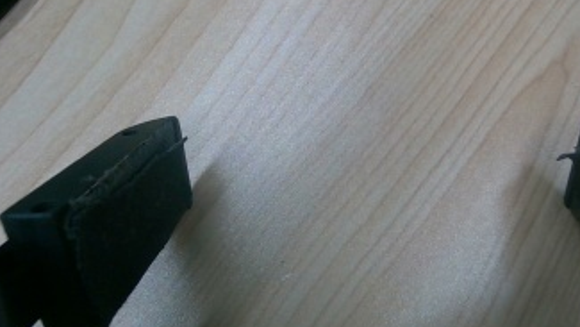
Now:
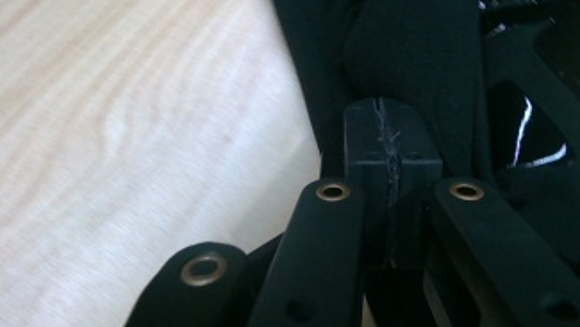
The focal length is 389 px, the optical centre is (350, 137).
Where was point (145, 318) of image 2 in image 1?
on the gripper
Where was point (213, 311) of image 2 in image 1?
on the gripper
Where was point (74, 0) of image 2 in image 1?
out of view
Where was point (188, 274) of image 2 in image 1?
on the gripper
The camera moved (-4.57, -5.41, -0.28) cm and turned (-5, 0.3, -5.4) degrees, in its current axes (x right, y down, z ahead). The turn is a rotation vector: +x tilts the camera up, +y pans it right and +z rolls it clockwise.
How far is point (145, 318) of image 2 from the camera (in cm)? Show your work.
Match in image 1: it moves with the camera, so can't triangulate
Depth by eye ≈ 5.1 cm
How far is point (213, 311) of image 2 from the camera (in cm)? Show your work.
Match in image 1: it moves with the camera, so can't triangulate
Depth by eye ≈ 5.3 cm
